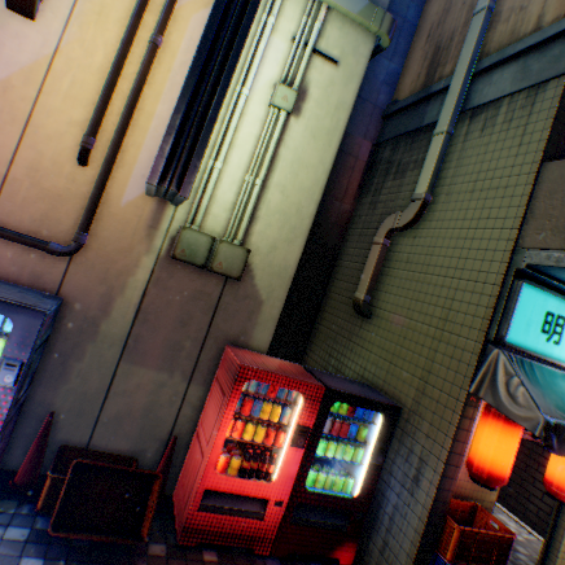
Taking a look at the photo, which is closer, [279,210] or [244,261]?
[244,261]

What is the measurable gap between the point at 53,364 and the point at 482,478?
5193 mm

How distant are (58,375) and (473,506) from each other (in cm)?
550

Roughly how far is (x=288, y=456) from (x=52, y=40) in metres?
5.54

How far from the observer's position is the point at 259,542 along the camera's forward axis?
5.09 meters

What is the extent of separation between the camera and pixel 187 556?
4725mm

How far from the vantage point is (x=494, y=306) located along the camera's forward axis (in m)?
4.75

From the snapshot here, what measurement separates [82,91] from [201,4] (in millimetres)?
1854

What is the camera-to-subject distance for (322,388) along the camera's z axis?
5103mm

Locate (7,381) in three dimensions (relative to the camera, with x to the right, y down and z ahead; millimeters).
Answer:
(-2606, 919, 4030)

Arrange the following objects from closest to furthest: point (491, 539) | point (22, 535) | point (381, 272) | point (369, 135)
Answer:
point (22, 535) → point (491, 539) → point (381, 272) → point (369, 135)

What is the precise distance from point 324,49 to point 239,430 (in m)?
5.11

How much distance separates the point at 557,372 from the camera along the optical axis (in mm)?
4899

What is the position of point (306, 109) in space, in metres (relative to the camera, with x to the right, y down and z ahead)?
(0.33, -2.41, 5.57)

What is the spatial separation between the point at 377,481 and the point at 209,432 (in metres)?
2.27

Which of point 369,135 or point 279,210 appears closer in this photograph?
point 279,210

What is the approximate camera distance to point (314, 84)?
556 cm

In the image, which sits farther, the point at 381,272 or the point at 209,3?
the point at 381,272

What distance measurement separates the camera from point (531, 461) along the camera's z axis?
29.7ft

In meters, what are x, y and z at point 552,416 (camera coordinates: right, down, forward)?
(2.72, 1.33, 4.28)

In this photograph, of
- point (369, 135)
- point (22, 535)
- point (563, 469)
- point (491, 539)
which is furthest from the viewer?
point (369, 135)

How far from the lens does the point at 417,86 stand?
309 inches

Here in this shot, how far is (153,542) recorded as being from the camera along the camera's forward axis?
4.75m
